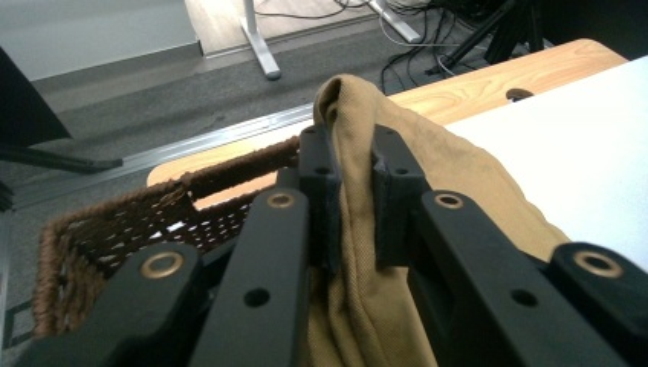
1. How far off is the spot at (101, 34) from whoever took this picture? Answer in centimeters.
Approx. 135.4 cm
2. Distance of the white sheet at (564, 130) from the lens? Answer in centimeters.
Approx. 44.2 cm
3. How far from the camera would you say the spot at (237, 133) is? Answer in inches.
Approx. 51.1 in
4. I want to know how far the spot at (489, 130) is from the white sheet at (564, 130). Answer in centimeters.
Approx. 10.3 cm
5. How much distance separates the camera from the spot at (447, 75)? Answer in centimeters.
Approx. 152.1 cm
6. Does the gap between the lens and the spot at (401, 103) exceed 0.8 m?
Nope
